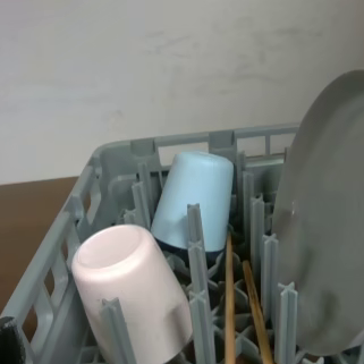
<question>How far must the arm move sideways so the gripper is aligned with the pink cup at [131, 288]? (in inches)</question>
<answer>left: 1.7</answer>
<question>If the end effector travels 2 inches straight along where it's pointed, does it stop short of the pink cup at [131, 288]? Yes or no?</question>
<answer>Yes.</answer>
